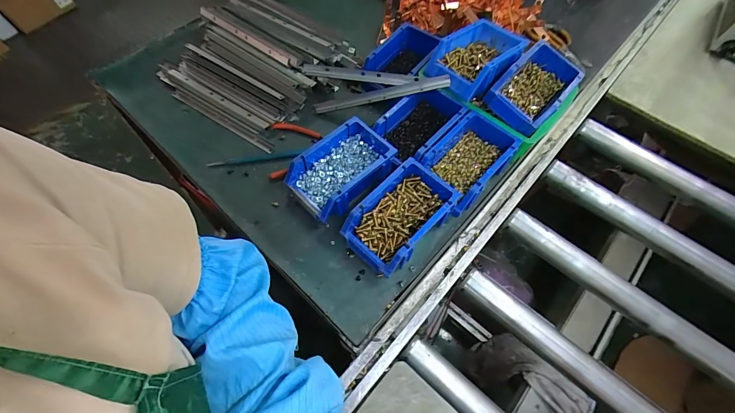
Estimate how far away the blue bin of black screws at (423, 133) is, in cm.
56.7
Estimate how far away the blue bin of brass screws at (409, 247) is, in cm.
50.0
